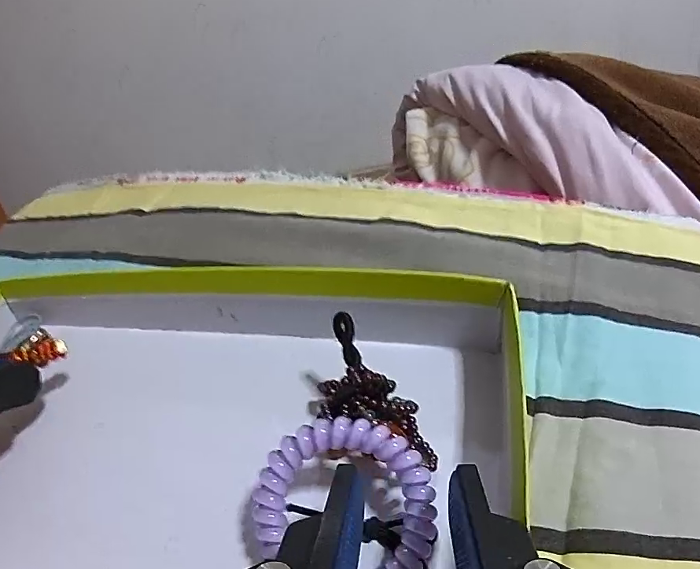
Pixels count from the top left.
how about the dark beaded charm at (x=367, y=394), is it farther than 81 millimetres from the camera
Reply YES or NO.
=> YES
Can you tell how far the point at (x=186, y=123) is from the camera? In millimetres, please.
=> 1154 millimetres
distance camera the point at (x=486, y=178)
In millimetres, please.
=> 474 millimetres
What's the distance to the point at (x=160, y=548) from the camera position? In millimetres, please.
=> 134 millimetres
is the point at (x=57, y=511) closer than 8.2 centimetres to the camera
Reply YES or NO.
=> NO
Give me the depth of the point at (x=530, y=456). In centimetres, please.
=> 14.6 centimetres
